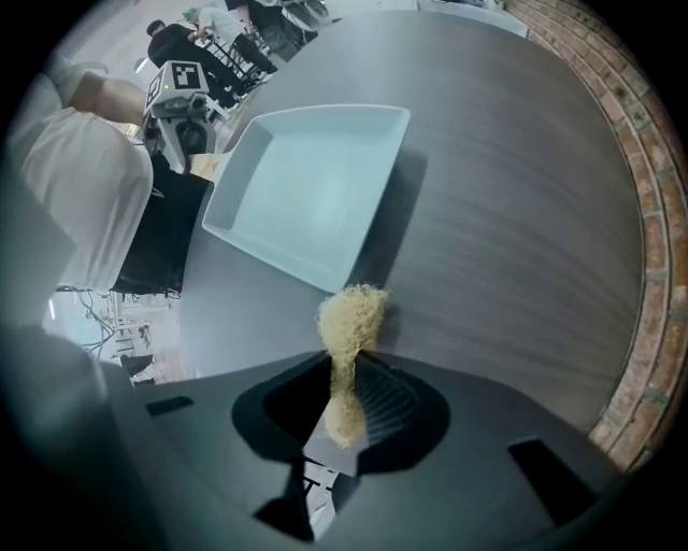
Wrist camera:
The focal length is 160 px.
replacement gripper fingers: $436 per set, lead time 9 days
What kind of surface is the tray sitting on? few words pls a smooth grey tabletop
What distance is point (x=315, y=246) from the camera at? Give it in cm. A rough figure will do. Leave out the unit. 15
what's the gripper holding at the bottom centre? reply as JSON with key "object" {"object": "tan, fuzzy, fibrous clump pinched in the middle"}
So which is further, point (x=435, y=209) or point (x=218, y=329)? point (x=218, y=329)
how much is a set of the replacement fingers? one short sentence A set costs $436.
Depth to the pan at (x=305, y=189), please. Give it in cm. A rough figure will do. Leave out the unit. 16
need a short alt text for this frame Wrist view of gripper near pale tray
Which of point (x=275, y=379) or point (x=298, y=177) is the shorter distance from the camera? point (x=275, y=379)
